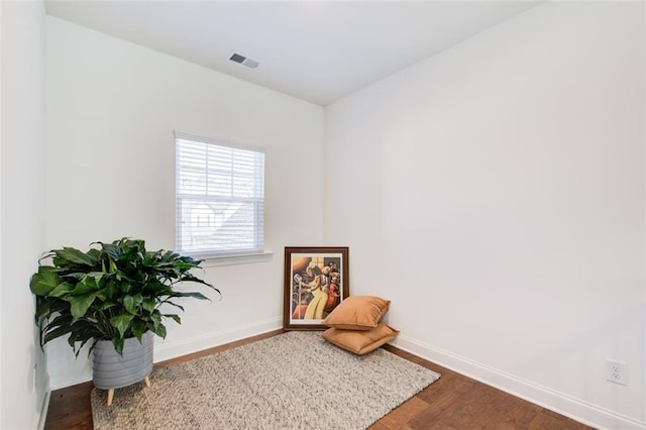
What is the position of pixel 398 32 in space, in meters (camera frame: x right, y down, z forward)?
(0.58, -1.42, 2.34)

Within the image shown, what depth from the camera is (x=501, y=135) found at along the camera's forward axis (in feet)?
7.30

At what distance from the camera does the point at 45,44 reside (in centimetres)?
214

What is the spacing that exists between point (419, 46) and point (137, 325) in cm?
291

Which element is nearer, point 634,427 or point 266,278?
point 634,427

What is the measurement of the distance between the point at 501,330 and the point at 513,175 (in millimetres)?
1134

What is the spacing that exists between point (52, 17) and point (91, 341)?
2.40 metres

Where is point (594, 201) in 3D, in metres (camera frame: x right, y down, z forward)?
(1.64, -0.08, 1.82)

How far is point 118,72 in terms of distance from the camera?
2.42 meters

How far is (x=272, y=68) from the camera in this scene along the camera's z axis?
287cm

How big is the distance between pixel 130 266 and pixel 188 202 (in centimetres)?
100

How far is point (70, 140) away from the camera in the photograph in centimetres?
223

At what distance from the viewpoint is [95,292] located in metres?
1.68

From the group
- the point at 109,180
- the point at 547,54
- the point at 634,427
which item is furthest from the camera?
the point at 109,180

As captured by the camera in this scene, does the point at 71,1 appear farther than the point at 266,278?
No

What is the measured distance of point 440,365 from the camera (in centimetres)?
252

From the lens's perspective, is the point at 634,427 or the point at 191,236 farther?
the point at 191,236

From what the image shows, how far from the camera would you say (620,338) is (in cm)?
173

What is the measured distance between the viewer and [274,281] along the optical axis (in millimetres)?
3334

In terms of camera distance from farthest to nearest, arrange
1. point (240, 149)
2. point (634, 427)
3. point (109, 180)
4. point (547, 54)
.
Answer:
point (240, 149) → point (109, 180) → point (547, 54) → point (634, 427)

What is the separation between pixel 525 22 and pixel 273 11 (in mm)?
1764

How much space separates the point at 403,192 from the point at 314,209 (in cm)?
121

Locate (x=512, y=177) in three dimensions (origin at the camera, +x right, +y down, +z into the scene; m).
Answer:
(1.36, -0.27, 2.16)
